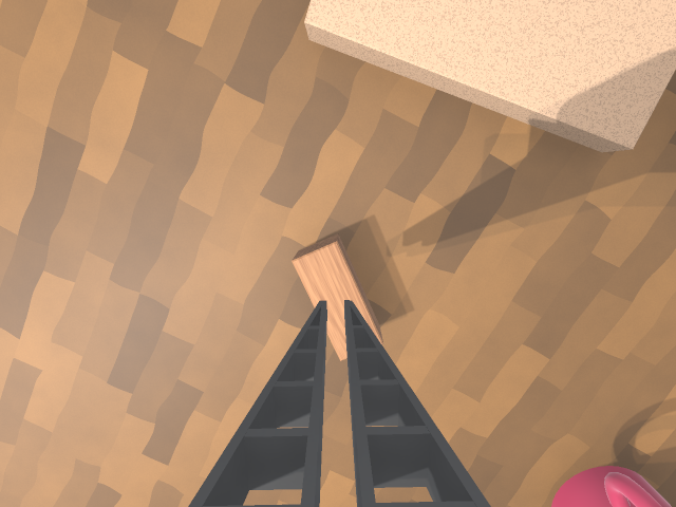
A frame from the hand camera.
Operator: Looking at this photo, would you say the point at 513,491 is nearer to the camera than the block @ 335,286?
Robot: No
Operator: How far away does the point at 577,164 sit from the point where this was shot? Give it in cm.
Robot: Approximately 18.7cm
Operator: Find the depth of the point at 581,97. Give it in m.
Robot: Approximately 0.159m
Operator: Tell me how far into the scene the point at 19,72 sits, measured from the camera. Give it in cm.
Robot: Approximately 18.4cm
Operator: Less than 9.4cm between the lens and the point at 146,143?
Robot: No
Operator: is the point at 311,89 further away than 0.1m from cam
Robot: Yes
